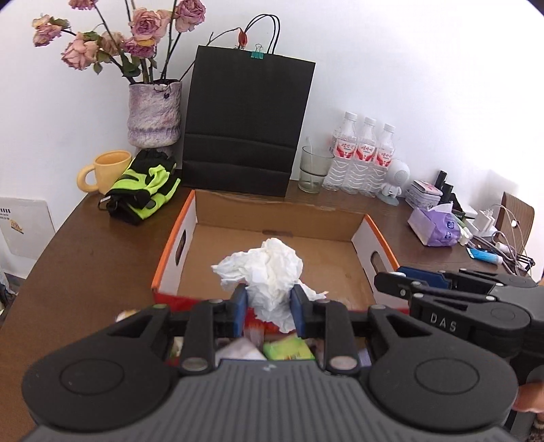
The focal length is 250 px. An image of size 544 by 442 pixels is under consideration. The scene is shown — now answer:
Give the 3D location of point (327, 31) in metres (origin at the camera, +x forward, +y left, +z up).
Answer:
(0.482, -0.142, 0.490)

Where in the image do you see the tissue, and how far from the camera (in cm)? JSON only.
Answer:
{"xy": [265, 269], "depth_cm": 14.7}

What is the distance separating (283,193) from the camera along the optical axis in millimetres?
606

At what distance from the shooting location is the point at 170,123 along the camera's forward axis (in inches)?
19.51

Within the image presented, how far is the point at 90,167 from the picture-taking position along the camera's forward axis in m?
0.443

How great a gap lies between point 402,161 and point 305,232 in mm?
484

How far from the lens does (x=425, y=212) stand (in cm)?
55.5

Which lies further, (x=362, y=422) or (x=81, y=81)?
(x=81, y=81)

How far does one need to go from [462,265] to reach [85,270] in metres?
0.816

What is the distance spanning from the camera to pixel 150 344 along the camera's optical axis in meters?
0.066

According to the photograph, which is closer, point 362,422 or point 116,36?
point 362,422

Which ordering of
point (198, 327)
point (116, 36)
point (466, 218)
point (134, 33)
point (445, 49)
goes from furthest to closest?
point (466, 218), point (445, 49), point (116, 36), point (134, 33), point (198, 327)

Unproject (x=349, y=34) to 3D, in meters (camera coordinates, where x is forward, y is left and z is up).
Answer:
(0.486, -0.200, 0.495)

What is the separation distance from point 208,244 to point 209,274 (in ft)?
0.226

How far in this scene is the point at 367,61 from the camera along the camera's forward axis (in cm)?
53.1

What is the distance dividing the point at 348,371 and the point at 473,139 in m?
1.030

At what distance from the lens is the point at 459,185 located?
78.9cm

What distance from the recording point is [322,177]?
25.31 inches
